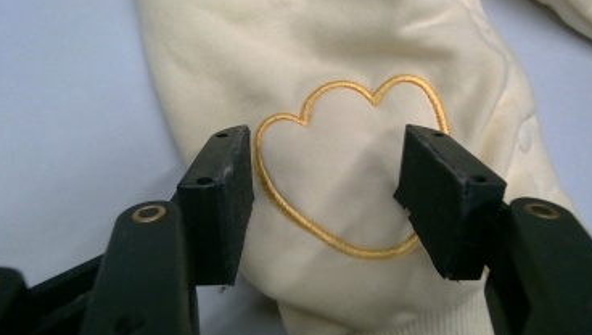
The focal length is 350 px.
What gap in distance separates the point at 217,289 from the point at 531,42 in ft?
0.560

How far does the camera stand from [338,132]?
112 millimetres

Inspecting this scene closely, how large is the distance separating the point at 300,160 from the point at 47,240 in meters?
0.074

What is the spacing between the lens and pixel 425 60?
121 mm

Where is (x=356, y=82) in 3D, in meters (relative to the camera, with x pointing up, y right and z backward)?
(0.029, 0.021, -0.122)

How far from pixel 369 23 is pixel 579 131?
104mm

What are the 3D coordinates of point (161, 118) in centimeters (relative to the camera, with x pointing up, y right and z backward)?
(1.6, -4.3, -11.4)

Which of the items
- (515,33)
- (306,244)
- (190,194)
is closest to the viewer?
(190,194)

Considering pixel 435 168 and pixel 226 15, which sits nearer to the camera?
pixel 435 168

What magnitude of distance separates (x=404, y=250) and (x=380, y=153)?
3.1 cm

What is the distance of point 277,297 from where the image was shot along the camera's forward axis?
92mm

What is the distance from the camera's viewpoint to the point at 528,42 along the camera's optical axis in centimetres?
15.7

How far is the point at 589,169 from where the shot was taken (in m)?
0.137

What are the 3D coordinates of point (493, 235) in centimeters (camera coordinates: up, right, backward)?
(-1.5, 4.3, -7.4)

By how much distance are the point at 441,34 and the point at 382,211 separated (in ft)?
0.215

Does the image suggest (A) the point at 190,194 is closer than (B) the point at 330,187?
Yes

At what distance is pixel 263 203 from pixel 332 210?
0.021m

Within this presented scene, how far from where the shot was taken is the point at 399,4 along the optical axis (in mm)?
120

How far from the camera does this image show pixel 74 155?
10.7 centimetres

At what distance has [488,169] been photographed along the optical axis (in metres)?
0.077

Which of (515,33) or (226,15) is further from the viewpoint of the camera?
(515,33)

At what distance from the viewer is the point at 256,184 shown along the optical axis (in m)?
0.105

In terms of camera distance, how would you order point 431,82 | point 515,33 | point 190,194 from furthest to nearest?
point 515,33, point 431,82, point 190,194
